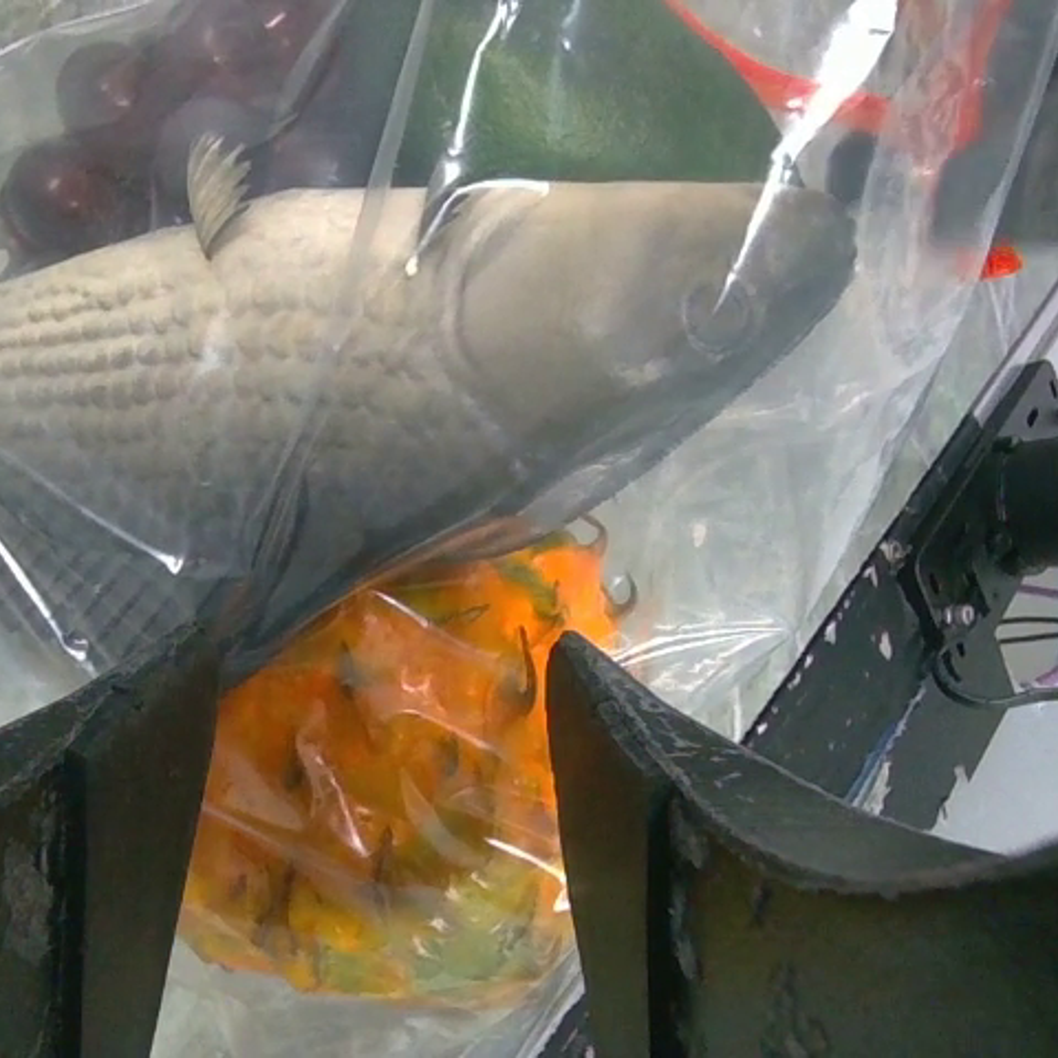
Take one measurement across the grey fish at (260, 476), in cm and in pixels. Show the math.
True size: about 6.1 cm
Endpoints: (174, 228), (310, 617)
Size in pixels = sqrt((310 - 174)^2 + (617 - 228)^2) = 412 px
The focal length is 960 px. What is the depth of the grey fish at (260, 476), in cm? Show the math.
Depth = focal length * true size / size in pixels = 960 * 6.1 / 412 = 14.2 cm
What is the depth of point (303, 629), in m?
0.143
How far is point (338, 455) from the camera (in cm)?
13.5
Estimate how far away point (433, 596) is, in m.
0.148
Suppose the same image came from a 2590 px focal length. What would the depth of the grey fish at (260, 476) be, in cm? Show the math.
Depth = focal length * true size / size in pixels = 2590 * 6.1 / 412 = 38.3 cm
